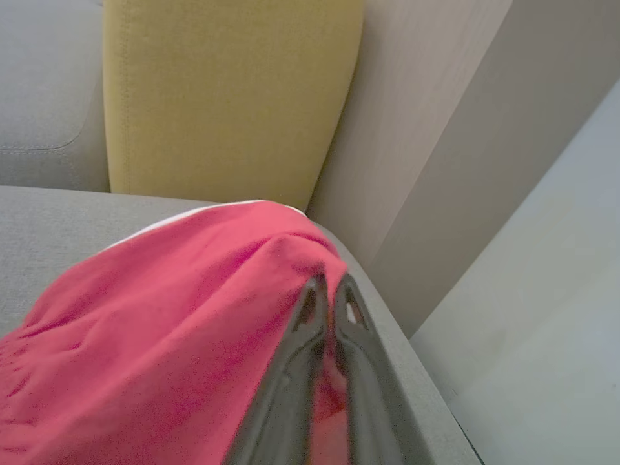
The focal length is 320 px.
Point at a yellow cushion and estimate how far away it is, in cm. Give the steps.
Position in the image: (224, 97)
Edges: (104, 105), (344, 105)
Size in pixels = 344 - 104 = 240 px
Physical size ≈ 30.2 cm
Depth = focal length * physical size / size in pixels = 320 * 30.2 / 240 = 40.3 cm
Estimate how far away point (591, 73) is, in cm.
34.3
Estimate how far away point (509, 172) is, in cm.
40.7
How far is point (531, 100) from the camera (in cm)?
33.7
